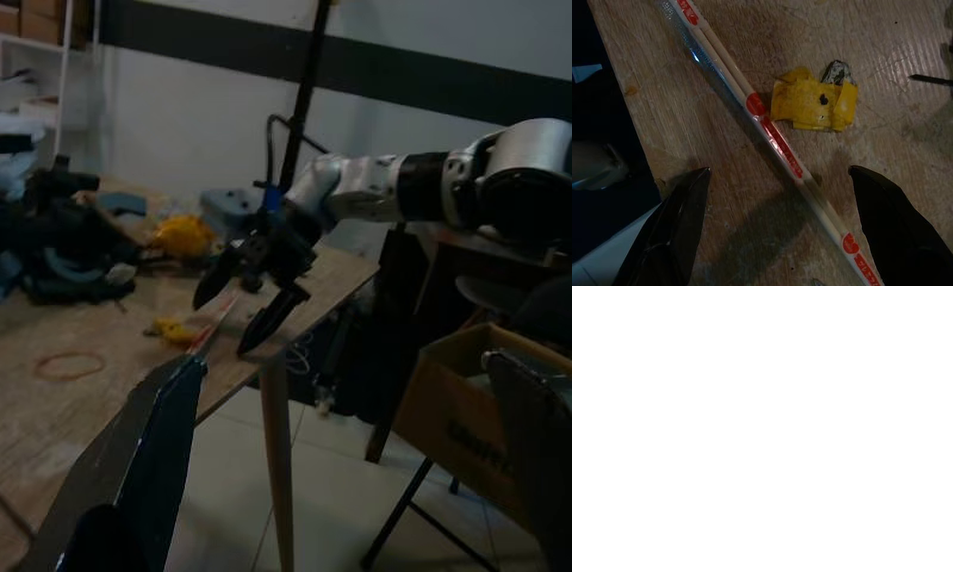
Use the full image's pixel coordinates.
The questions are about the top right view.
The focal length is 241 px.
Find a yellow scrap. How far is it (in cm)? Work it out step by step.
Position in the image: (813, 104)
Edge pixels: (772, 93), (855, 106)
Apparent size = sqrt((855 - 772)^2 + (106 - 93)^2) = 84 px
Actual size ≈ 4.1 cm
Depth = focal length * actual size / apparent size = 241 * 4.1 / 84 = 11.8 cm
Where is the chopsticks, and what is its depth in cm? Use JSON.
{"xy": [762, 128], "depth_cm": 11.3}
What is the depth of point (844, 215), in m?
0.123
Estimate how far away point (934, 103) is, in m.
0.127
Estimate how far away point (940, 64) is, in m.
0.128
